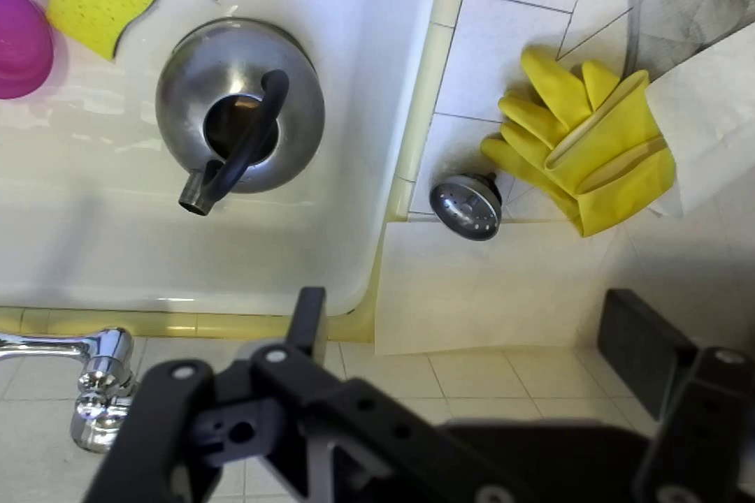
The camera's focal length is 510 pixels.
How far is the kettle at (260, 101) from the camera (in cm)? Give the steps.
Physical size ≈ 18.1 cm
Edge pixels: (160, 131), (319, 84)
Size in the image = √((319 - 160)² + (131 - 84)²) = 166 px
Distance from the camera = focal length × physical size / size in the image = 510 × 18.1 / 166 = 55.6 cm
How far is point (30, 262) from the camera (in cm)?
58.3
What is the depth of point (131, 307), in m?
0.58
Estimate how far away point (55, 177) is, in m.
0.63
